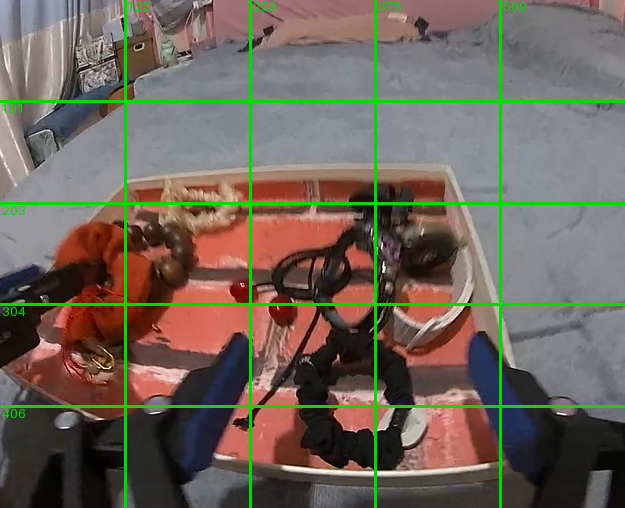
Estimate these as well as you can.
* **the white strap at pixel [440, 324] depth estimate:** 167 mm
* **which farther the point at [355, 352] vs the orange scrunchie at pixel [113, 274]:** The orange scrunchie at pixel [113, 274]
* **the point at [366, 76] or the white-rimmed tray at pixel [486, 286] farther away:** The point at [366, 76]
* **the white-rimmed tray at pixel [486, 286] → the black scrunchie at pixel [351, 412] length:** 99 mm
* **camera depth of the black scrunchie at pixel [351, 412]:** 159 mm
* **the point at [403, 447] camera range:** 139 mm
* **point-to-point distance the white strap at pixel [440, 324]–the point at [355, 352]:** 47 mm
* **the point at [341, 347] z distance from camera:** 165 mm
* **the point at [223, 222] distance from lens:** 286 mm
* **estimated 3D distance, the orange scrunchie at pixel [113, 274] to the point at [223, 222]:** 106 mm
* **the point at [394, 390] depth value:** 154 mm
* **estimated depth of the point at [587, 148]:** 346 mm
